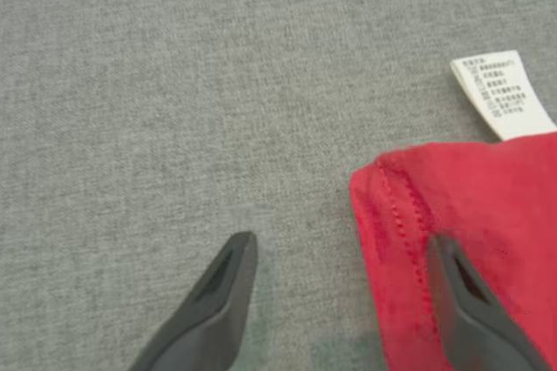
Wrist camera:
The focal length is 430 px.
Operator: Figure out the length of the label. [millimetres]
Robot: 30
